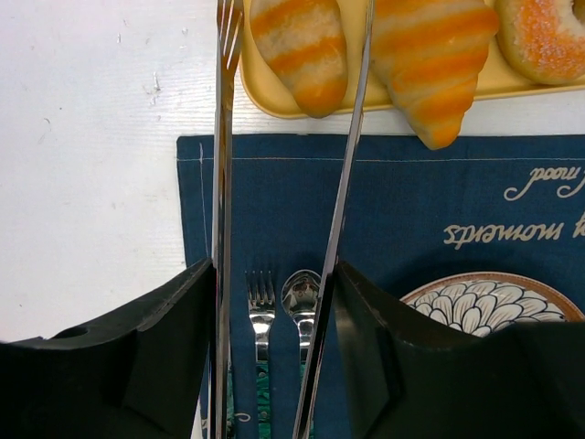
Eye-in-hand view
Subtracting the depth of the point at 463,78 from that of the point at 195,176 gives 71 mm.
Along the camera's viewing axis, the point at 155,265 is 316 mm out.
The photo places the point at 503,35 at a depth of 239 mm.
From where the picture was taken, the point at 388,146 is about 279 mm away.
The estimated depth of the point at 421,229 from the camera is 296 mm.
